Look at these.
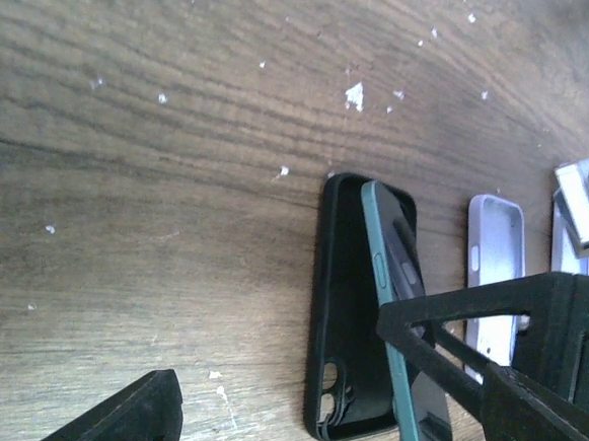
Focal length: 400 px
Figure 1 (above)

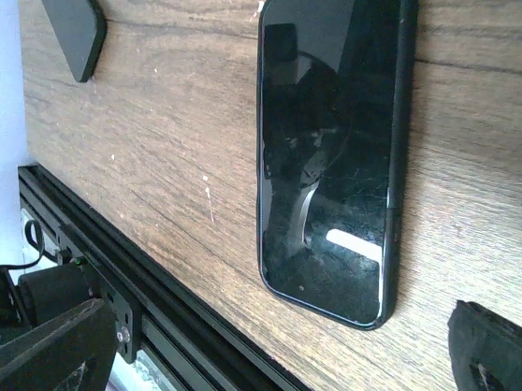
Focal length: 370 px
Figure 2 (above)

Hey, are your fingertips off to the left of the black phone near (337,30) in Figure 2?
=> yes
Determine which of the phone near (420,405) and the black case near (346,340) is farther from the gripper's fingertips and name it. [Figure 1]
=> the black case
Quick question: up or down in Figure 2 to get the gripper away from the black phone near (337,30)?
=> down
